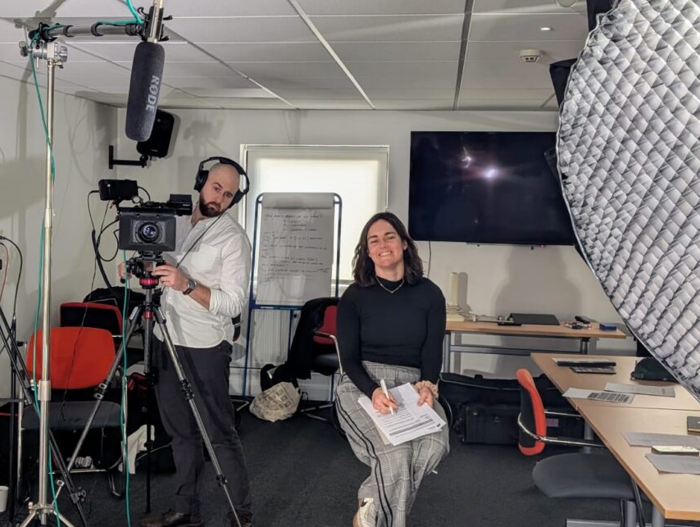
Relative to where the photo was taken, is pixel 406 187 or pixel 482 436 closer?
pixel 482 436

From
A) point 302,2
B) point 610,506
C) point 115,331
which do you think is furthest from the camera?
point 115,331

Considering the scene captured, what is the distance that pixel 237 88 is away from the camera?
4.71 m

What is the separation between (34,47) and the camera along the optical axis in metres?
1.78

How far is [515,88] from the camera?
4512mm

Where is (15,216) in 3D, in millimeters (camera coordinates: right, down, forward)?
(-2061, -288, 4493)

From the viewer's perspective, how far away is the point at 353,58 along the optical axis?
11.9 ft

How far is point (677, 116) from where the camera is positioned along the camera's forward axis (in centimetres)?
21

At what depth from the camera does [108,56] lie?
3650 mm

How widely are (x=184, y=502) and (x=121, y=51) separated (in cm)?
211

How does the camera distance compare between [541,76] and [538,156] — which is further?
[538,156]

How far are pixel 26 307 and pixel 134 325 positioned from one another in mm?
2322

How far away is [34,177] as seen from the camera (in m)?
4.65

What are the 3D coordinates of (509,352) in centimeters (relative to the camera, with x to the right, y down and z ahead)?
(112, 63, 522)

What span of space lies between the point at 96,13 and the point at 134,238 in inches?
35.4

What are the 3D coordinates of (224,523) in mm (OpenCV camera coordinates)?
(-569, 1175, 3330)

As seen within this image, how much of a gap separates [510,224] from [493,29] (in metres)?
2.65

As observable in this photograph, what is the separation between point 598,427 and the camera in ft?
8.59

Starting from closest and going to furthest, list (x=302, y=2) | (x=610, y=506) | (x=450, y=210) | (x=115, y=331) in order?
1. (x=302, y=2)
2. (x=610, y=506)
3. (x=115, y=331)
4. (x=450, y=210)

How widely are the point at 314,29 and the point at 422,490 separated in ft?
7.87

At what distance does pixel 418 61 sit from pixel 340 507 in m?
2.24

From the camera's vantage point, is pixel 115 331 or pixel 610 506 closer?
pixel 610 506

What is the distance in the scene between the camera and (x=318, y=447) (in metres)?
4.59
